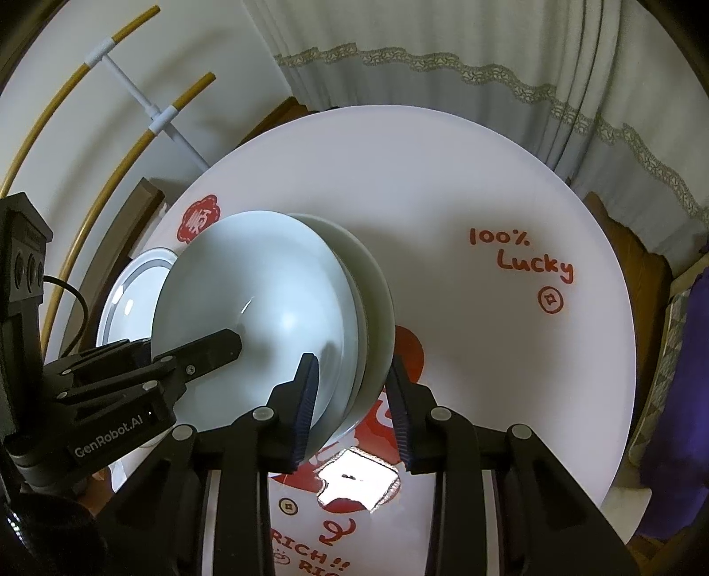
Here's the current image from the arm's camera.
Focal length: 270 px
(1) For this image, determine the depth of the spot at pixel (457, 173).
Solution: Approximately 21.6 centimetres.
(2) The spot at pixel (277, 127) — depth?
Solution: The depth is 30.8 centimetres.
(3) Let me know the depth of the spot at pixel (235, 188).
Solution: That's 29.0 centimetres.
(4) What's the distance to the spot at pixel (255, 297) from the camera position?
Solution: Roughly 15.2 centimetres.
